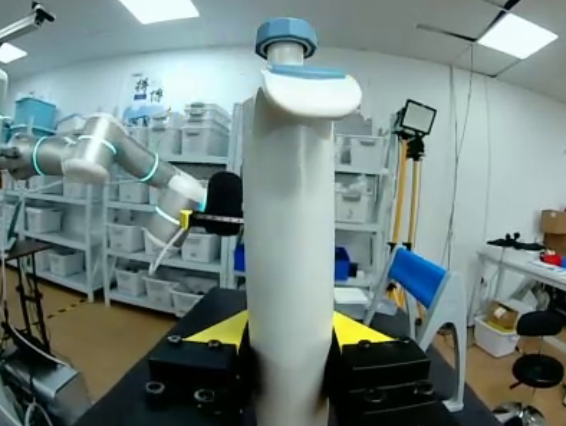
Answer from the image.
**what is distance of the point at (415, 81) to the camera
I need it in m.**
2.61 m.

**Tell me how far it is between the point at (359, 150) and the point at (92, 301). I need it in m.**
2.74 m.

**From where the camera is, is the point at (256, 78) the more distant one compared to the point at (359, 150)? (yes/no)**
Yes.

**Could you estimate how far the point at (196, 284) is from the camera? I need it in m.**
2.48 m.

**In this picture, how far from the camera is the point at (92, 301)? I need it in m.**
2.39 m.

